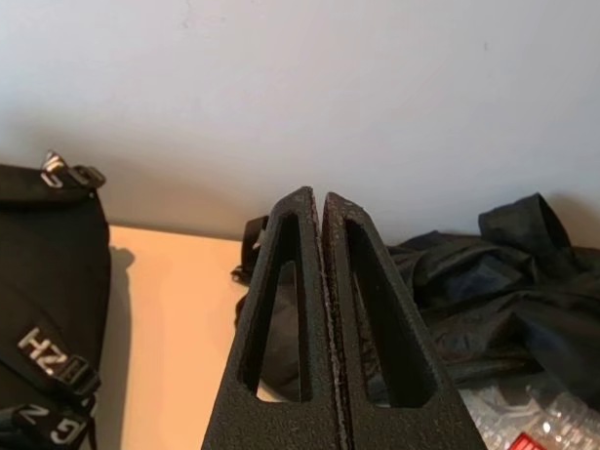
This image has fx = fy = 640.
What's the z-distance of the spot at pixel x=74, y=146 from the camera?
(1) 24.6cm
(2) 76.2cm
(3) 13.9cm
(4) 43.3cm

2

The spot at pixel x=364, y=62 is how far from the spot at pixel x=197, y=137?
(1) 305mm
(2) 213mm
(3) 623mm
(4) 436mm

2

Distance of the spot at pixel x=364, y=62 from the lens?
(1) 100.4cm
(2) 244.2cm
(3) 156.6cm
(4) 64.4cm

4

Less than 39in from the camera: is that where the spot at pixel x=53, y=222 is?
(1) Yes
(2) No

1

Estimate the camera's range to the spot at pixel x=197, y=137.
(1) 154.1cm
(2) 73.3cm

2

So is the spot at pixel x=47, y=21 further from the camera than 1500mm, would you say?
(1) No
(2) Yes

1

